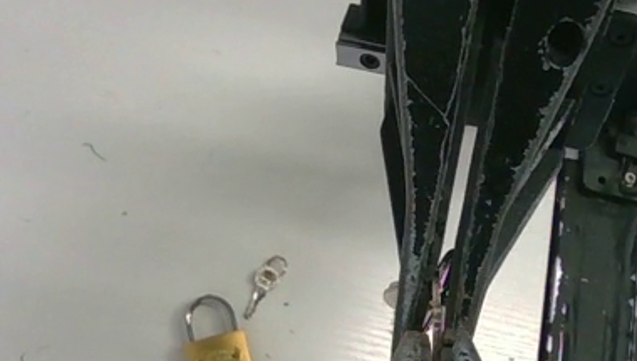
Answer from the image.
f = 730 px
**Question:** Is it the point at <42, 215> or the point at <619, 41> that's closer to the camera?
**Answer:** point at <619, 41>

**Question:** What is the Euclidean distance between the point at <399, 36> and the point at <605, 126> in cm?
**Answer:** 41.4

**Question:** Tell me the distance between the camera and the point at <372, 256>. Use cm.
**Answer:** 47.9

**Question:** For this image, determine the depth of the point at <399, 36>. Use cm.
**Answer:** 15.2

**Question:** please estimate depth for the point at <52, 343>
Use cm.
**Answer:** 44.9

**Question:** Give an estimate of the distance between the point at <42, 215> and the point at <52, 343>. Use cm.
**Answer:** 8.0

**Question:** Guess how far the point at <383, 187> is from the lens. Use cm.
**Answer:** 49.9

